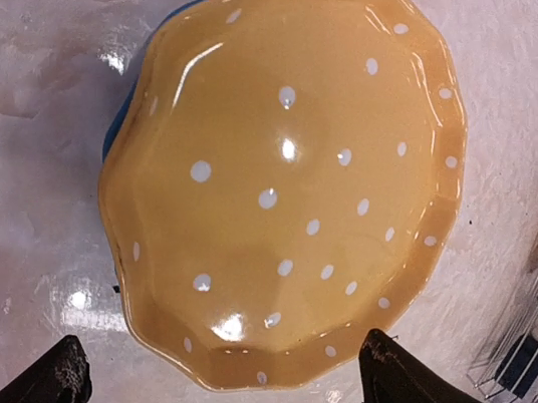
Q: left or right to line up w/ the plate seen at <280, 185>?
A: right
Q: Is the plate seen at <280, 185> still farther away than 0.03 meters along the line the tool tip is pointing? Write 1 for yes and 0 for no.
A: 1
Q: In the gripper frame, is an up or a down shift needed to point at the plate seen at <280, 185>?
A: up
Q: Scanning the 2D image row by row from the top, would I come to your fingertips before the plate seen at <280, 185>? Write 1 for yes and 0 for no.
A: 0
